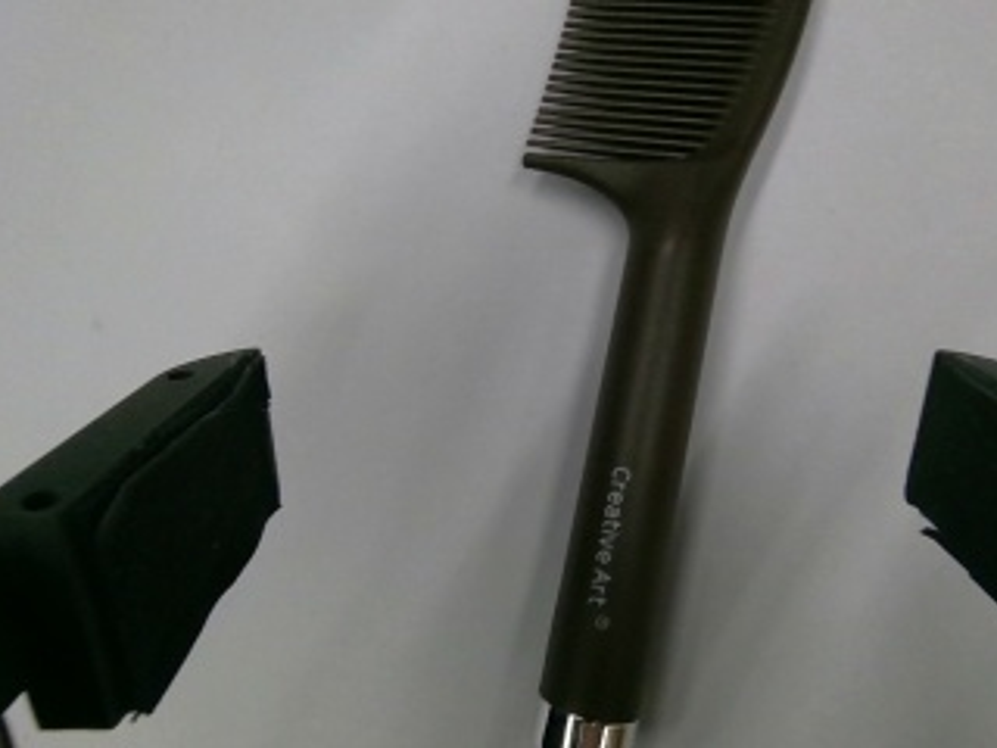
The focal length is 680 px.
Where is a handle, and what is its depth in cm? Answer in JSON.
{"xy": [590, 684], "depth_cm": 12.1}
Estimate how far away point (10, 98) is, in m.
0.174
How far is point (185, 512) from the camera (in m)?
0.073
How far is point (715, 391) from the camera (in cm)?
14.1
